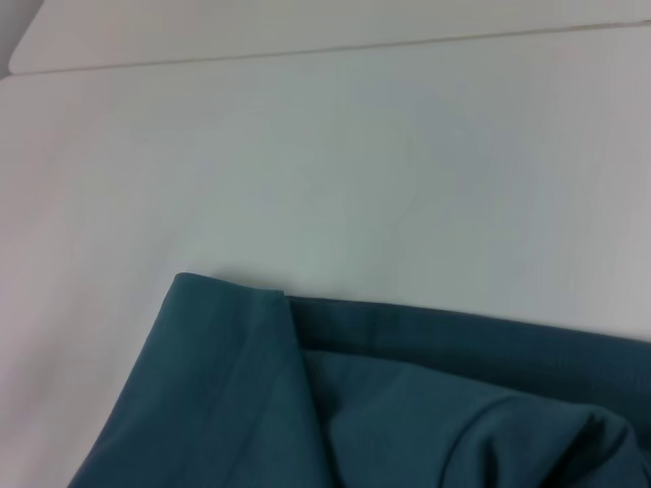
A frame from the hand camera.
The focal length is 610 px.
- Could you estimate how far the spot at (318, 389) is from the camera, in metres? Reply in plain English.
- The spot at (318, 389) lies at roughly 0.278 m from the camera.
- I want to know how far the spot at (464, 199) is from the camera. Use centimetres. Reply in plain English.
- The distance from the camera to the spot at (464, 199) is 29.1 cm.
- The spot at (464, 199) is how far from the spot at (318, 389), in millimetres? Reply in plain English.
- As the crow flies, the spot at (318, 389) to the spot at (464, 199) is 111 mm.
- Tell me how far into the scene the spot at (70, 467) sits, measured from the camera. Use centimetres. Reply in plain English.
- In this image, the depth of the spot at (70, 467) is roughly 33.5 cm.
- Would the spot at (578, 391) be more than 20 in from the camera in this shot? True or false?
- false
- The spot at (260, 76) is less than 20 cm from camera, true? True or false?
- false
